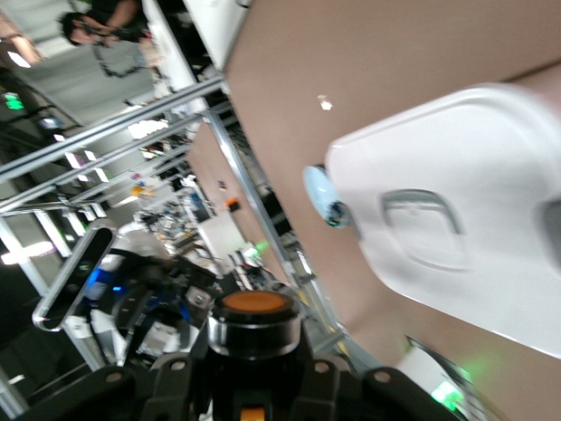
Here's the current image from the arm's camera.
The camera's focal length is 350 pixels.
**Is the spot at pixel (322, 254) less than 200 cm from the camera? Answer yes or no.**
Yes

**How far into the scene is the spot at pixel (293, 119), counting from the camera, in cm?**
Looks like 93.6 cm.

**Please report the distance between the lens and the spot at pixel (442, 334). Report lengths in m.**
0.773 m, roughly.

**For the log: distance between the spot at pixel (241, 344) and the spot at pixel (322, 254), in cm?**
118.1 cm

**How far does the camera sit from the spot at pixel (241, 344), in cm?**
The spot at pixel (241, 344) sits about 11.5 cm away.

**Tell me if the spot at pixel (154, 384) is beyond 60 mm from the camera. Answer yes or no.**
Yes

